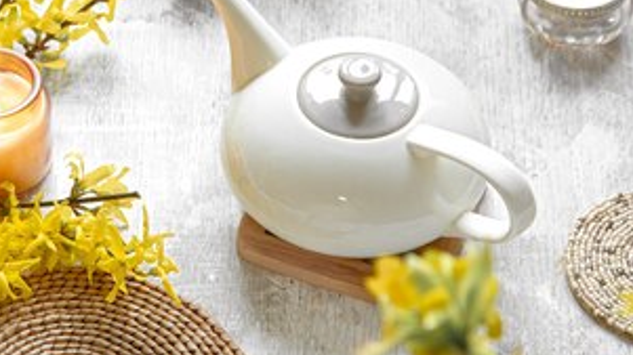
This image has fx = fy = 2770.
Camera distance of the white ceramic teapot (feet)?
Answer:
5.2 feet
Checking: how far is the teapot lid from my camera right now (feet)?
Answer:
5.2 feet
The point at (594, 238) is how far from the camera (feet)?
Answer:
5.5 feet
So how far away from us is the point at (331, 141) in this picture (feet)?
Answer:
5.2 feet
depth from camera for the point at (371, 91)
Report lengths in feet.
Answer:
5.2 feet
